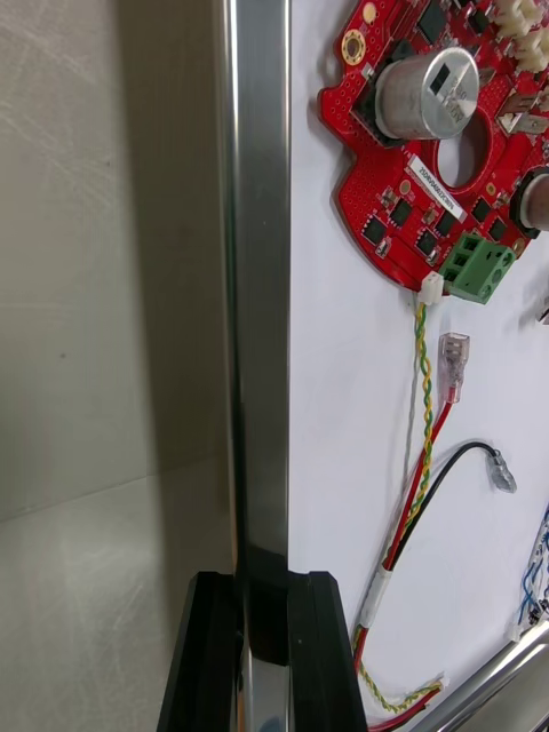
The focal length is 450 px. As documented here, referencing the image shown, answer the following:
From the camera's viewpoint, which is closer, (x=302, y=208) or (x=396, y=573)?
(x=302, y=208)

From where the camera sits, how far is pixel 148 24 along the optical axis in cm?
8.0

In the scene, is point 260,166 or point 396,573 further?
point 396,573

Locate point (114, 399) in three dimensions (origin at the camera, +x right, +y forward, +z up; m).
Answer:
(-0.032, 0.096, -0.007)

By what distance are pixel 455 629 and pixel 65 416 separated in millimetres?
210

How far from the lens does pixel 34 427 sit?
89mm

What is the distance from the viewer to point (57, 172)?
0.079 metres

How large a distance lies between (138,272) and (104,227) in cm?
1.1

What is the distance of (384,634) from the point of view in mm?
179

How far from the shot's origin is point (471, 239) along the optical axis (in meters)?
0.127

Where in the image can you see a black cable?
(440,477)

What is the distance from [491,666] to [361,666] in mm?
116

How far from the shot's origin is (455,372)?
0.497ft

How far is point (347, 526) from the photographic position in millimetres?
148

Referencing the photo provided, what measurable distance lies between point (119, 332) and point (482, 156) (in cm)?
10.8

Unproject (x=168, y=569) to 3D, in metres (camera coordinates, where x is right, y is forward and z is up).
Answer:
(-0.025, 0.116, -0.052)

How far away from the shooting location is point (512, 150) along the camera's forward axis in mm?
125

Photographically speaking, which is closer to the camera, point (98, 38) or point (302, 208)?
point (98, 38)
